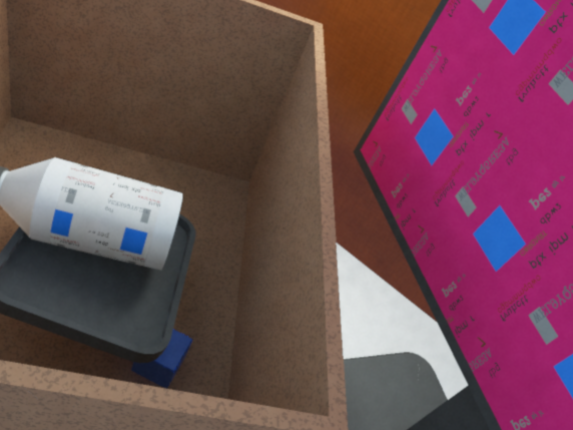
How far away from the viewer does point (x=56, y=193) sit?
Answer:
14.5 inches
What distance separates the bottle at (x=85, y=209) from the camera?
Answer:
14.7 inches
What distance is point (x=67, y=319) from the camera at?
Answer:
14.4 inches
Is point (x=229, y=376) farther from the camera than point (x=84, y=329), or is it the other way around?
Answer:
point (x=229, y=376)
